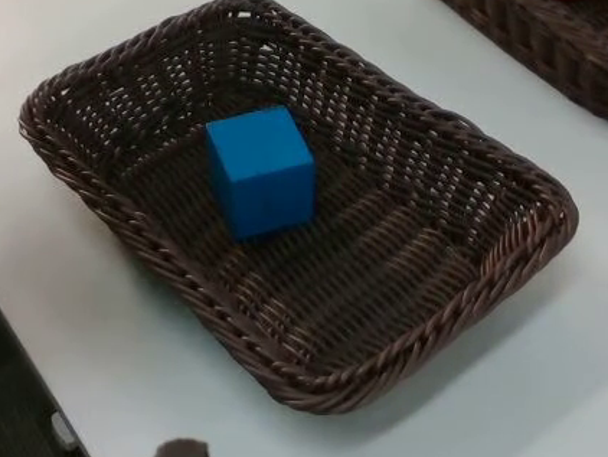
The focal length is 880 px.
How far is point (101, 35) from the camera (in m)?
0.673
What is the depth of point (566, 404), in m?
0.441
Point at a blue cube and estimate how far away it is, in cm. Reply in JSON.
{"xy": [261, 169], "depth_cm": 47.5}
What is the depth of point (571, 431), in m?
0.430
